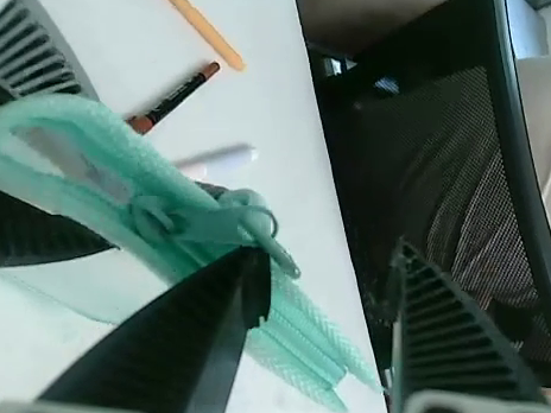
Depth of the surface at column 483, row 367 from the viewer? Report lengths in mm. Roughly 91 millimetres.
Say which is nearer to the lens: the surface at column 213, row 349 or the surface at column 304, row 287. The surface at column 213, row 349.
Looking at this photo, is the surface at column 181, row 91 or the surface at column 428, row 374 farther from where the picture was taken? The surface at column 181, row 91.
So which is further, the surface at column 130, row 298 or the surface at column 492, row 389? The surface at column 130, row 298.
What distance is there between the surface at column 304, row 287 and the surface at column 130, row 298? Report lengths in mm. Roughly 158 millimetres.
